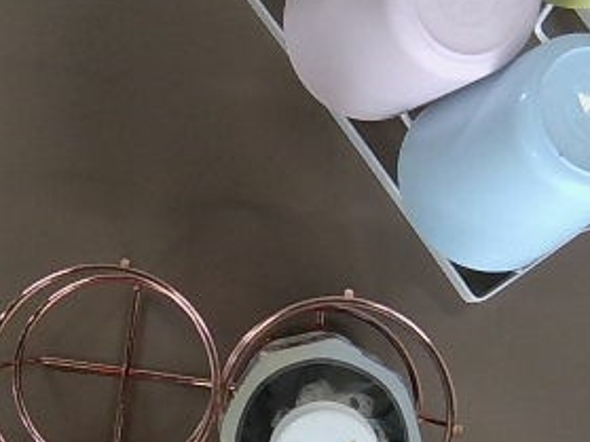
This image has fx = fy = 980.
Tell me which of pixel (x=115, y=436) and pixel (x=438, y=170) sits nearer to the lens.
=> pixel (x=438, y=170)
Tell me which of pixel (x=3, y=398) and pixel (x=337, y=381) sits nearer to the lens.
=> pixel (x=337, y=381)
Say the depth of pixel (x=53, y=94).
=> roughly 47.9 cm
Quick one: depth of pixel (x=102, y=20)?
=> roughly 48.6 cm
